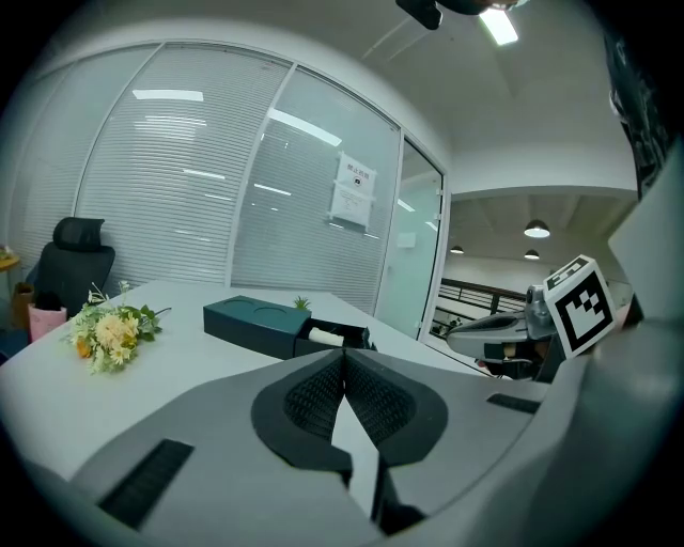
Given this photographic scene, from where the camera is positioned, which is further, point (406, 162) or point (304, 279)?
point (406, 162)

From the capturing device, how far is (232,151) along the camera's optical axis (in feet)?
2.17

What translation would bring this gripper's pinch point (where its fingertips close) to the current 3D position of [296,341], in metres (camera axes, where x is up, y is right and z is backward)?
(-0.094, -0.108, -0.214)

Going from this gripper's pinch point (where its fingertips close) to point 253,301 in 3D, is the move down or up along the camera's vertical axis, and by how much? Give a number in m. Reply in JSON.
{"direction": "down", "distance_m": 0.033}

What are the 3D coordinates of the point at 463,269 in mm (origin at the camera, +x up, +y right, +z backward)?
(66, 2721, -3182)

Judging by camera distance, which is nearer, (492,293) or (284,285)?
(284,285)

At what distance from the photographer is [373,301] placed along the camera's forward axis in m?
1.39

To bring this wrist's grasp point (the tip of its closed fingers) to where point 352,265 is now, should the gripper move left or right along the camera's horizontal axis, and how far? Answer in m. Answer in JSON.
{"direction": "right", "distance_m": 0.058}

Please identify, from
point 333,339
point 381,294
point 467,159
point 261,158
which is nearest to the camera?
point 333,339

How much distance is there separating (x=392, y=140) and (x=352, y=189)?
2.675 ft

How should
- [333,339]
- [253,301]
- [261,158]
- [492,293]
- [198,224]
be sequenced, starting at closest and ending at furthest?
[333,339] < [253,301] < [198,224] < [261,158] < [492,293]

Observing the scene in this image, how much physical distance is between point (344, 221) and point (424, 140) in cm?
167.7

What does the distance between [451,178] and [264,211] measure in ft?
8.60

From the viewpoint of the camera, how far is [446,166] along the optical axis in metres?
1.86

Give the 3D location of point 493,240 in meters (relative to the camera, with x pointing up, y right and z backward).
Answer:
(0.693, 3.261, -2.743)

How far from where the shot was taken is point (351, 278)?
48.15 inches

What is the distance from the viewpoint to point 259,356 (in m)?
0.30

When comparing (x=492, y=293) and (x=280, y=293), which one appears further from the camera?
(x=492, y=293)

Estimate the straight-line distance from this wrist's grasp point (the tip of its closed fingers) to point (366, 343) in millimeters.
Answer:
325

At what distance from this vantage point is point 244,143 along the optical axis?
687 mm

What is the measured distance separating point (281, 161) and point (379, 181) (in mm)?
810

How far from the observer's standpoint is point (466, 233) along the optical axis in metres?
3.20

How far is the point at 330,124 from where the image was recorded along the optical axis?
3.091ft

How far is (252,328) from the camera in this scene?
12.27 inches

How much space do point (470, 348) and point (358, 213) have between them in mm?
1153

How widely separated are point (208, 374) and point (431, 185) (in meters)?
2.60

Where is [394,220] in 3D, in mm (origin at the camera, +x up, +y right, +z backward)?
(468, 462, -1375)
